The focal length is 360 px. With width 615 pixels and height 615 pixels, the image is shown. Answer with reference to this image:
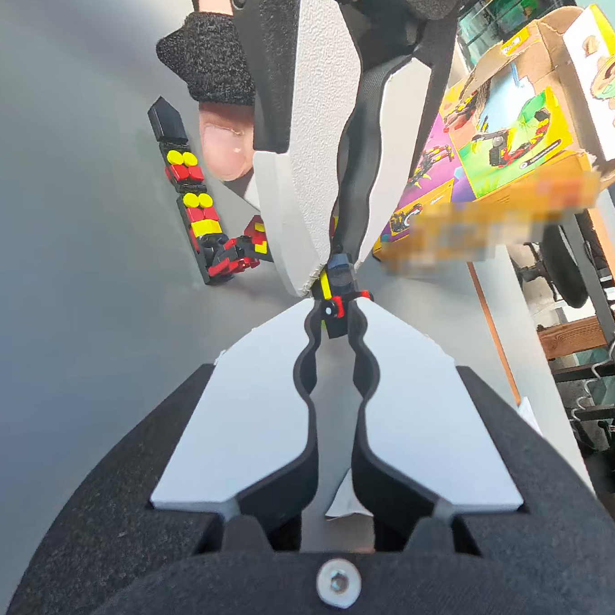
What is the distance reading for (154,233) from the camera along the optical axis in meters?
0.200

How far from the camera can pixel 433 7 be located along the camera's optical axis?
12.8 cm

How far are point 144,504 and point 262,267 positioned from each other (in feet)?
0.605

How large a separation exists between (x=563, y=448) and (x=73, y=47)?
2.143 feet

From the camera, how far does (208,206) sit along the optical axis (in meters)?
0.212

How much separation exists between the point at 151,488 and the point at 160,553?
0.040 ft

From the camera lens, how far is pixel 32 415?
0.143 m

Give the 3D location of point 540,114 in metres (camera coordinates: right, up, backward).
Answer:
(0.155, 0.125, -0.236)

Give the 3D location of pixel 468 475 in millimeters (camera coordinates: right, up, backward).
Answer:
(30, -32, -64)

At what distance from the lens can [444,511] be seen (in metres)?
0.058

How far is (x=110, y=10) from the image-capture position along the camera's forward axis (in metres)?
0.230

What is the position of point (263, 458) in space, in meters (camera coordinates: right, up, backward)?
(-0.008, -0.030, -0.069)

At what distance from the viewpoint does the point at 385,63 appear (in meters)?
0.136

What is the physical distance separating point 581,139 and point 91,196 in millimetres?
307

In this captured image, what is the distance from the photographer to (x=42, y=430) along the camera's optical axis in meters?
0.143

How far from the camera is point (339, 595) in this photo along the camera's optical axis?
1.92 inches
